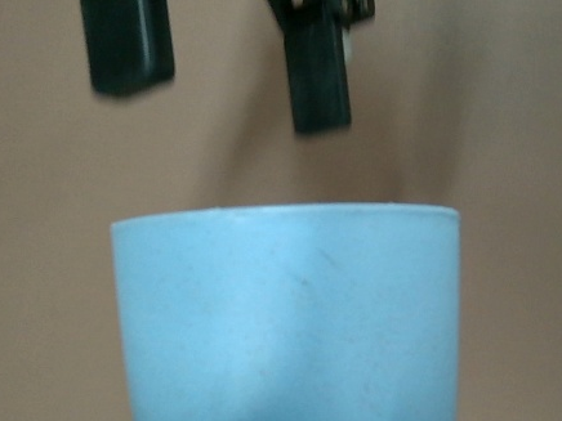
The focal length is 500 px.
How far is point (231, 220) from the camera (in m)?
0.082
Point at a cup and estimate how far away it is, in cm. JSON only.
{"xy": [290, 331], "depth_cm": 8.3}
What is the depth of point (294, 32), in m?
0.253
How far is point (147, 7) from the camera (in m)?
0.184
